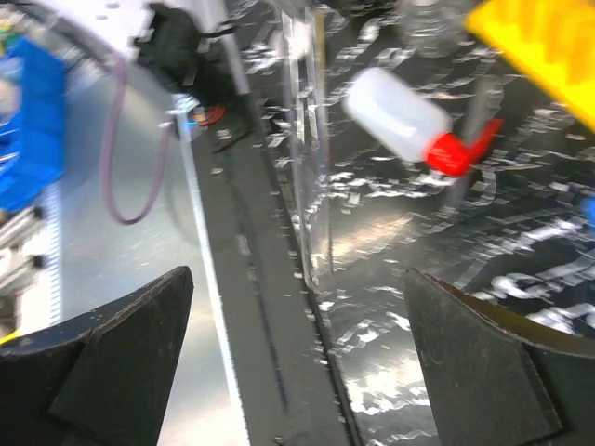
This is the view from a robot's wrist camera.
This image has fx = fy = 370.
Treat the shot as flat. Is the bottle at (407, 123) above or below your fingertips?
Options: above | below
above
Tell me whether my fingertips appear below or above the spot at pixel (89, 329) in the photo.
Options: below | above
above
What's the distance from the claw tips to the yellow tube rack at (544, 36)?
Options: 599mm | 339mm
339mm
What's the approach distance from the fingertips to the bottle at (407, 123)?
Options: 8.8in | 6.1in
8.8in
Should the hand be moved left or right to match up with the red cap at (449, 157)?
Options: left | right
right
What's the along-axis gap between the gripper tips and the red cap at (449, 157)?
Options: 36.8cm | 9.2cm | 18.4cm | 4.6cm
18.4cm
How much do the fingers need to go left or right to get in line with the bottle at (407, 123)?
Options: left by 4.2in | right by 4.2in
right by 4.2in
